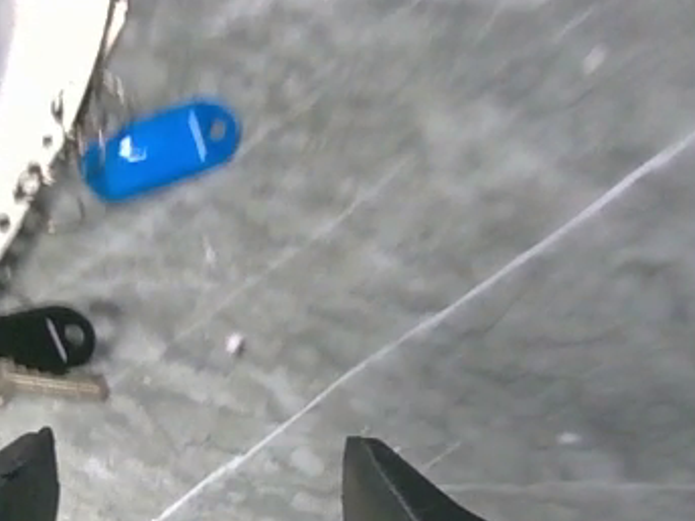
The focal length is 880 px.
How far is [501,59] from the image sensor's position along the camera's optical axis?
268 mm

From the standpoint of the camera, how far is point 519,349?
0.843ft

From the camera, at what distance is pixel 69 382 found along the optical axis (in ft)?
0.845

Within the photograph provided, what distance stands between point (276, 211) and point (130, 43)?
0.231ft

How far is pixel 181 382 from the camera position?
258 mm

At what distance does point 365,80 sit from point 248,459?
117 millimetres

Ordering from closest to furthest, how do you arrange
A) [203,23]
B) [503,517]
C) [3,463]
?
[3,463] < [503,517] < [203,23]

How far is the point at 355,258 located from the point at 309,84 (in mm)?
54

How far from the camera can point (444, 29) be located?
0.270m

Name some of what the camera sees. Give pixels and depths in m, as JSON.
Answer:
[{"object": "small bare metal key", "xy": [17, 382], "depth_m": 0.258}]

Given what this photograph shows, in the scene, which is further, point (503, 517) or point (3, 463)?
point (503, 517)

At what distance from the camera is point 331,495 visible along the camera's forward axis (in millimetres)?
253

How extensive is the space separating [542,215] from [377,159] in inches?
1.95

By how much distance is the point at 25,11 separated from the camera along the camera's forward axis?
273 millimetres

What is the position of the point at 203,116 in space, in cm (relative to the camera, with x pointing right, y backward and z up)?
(-4.4, -26.6, 4.3)

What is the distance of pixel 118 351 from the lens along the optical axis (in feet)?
0.853

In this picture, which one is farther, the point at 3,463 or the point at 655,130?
the point at 655,130

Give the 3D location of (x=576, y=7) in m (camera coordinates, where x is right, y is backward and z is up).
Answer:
(0.064, -0.270, 0.072)
